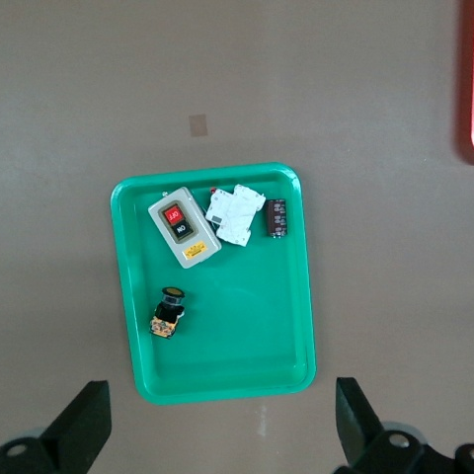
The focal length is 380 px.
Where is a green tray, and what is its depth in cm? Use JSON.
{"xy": [242, 343], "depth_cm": 57.3}
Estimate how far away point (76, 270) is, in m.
0.562
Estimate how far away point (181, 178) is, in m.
0.524
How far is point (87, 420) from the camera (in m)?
0.130
